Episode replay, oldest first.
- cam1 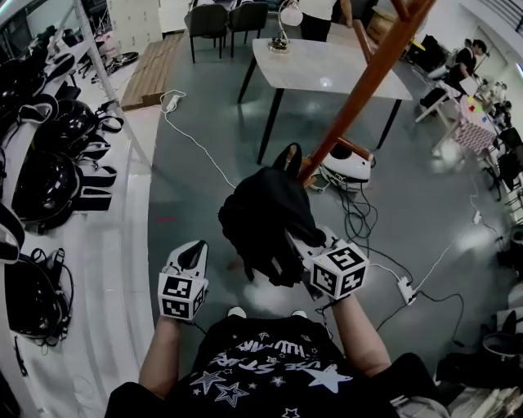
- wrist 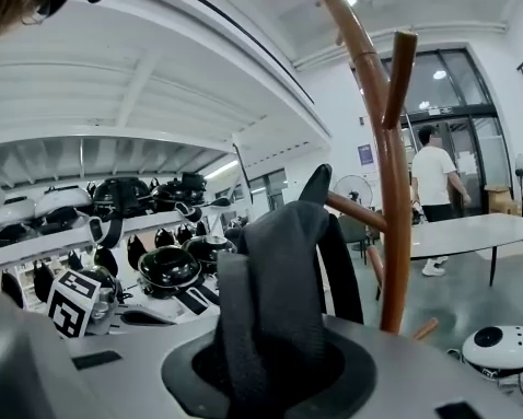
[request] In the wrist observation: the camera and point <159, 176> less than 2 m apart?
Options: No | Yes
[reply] Yes
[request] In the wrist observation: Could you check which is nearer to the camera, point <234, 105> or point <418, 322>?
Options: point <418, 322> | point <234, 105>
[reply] point <418, 322>
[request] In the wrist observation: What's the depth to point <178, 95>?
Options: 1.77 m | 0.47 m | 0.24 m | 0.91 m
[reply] 1.77 m
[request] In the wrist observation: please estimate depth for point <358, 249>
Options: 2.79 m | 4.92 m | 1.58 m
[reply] 2.79 m
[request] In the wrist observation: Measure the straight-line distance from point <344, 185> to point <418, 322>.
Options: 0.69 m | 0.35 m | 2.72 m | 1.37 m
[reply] 2.72 m
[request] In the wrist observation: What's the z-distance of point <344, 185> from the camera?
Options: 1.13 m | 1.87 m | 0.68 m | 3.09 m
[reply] 3.09 m
